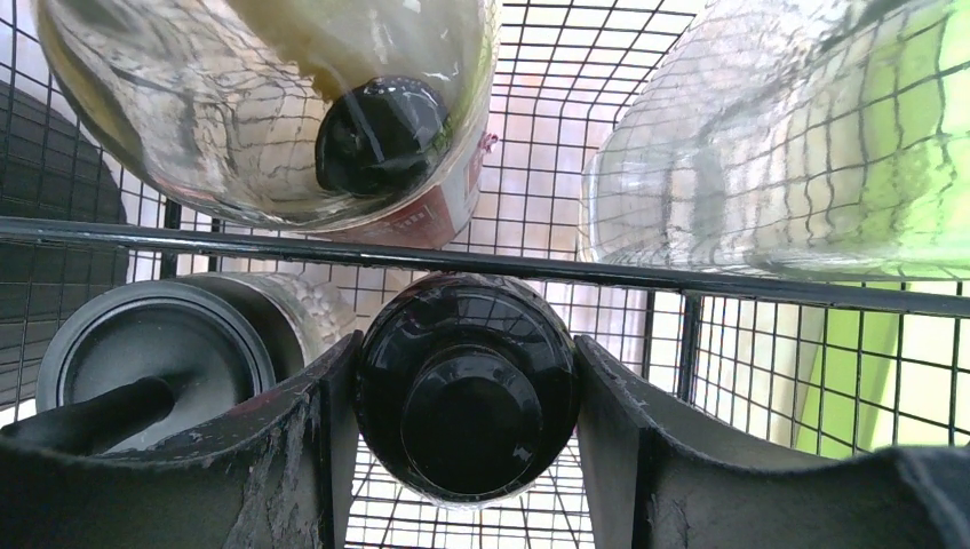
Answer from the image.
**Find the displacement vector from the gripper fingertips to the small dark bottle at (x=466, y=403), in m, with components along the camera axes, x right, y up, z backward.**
(0.000, -0.003, 0.057)

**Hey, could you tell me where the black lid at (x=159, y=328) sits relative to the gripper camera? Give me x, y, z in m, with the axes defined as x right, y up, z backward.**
(-0.082, -0.013, -0.124)

